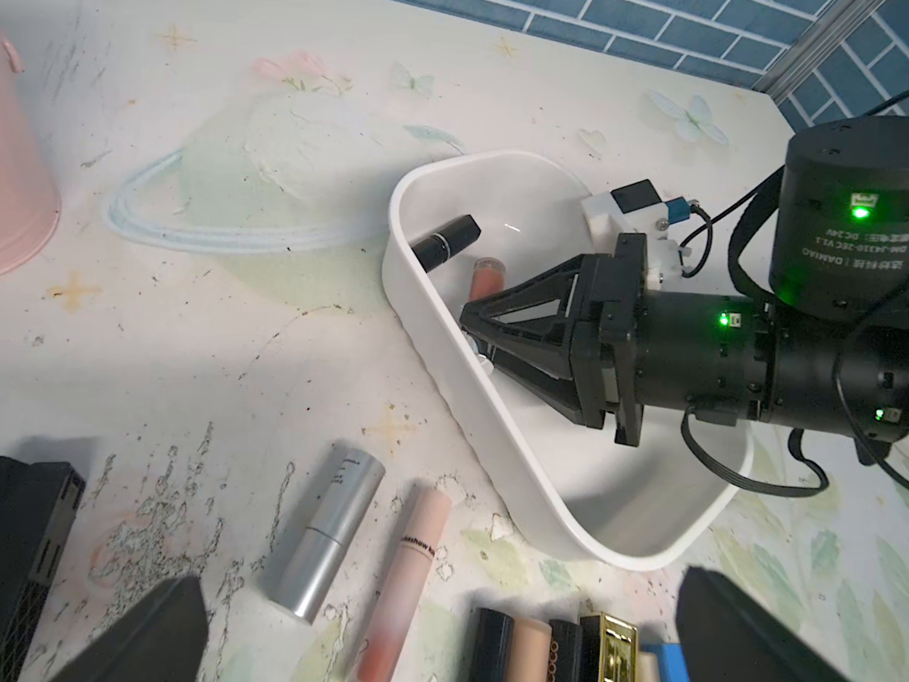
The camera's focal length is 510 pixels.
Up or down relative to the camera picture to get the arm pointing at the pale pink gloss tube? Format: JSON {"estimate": "down"}
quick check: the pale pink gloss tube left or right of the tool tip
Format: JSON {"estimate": "left"}
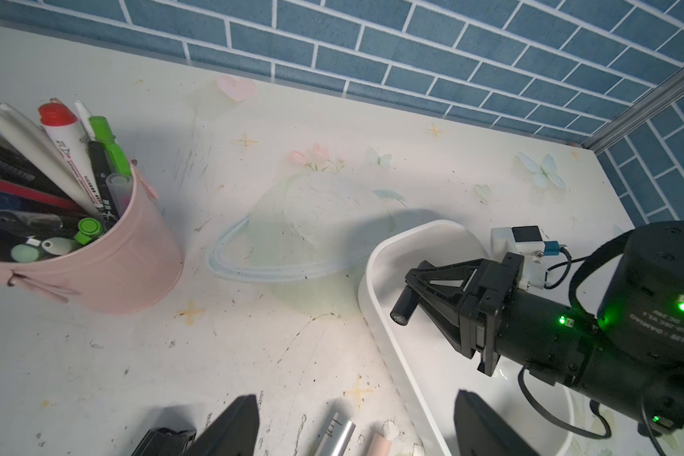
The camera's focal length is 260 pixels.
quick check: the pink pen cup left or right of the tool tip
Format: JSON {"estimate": "left"}
